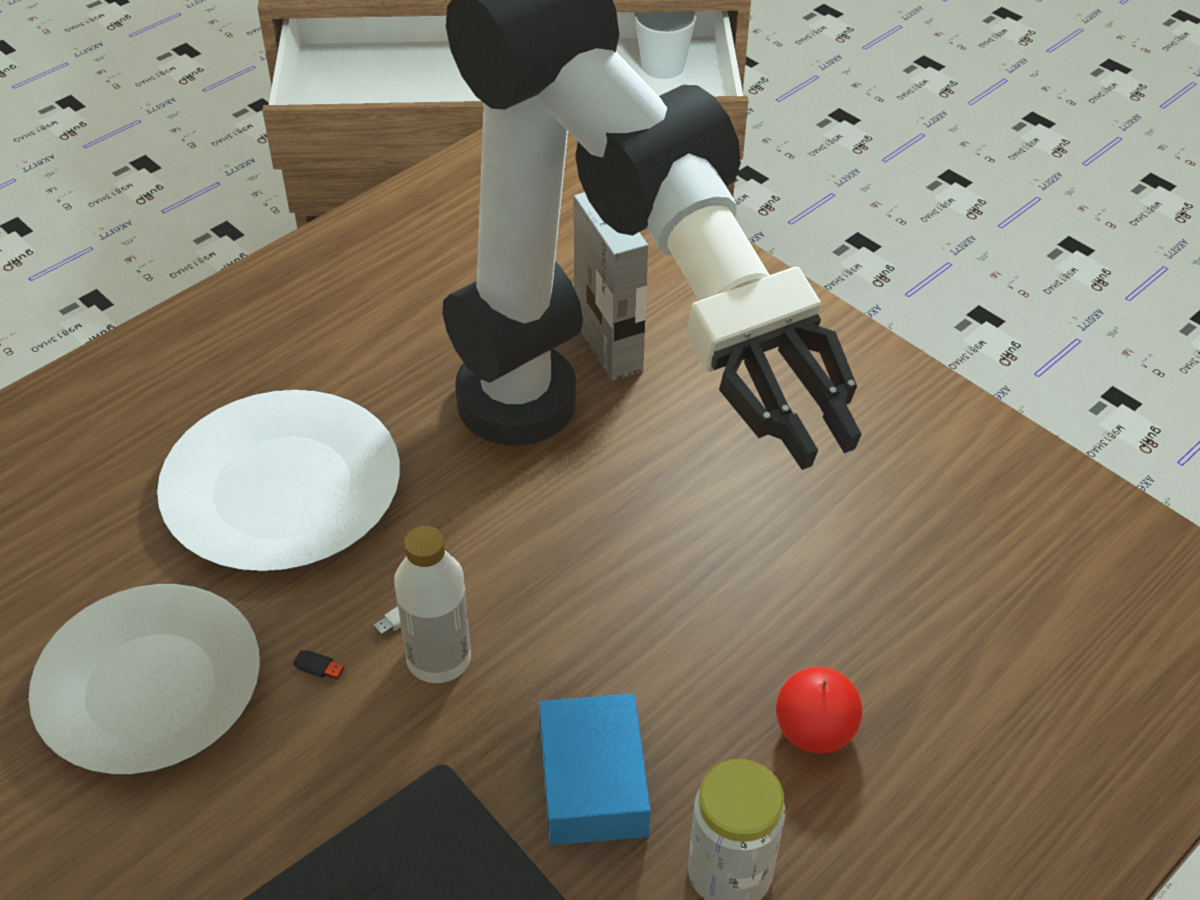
Input: Camera-to-point (573, 797) range, in feet?
Output: approximately 3.7 feet
Input: How distant is the bottle at (432, 608) from the plate at (278, 480), in feet?
Output: approximately 1.0 feet
Input: the depth at the plate at (278, 480), in feet?
Output: approximately 4.6 feet
Input: Report the depth value at point (604, 9). Give it in feet.
Output: approximately 3.6 feet
Input: What's the spatial distance between the box at (610, 290) and point (604, 9), in feet?
Output: approximately 1.1 feet
Input: How far apart, point to point, are point (666, 702) and point (573, 797), in feet?
Output: approximately 0.5 feet
Input: Next: the bottle at (432, 608) or the box at (610, 290), which is closer to the camera?
Output: the bottle
Input: Could you estimate how far point (635, 647) is from the camera, in feet?
Output: approximately 4.2 feet
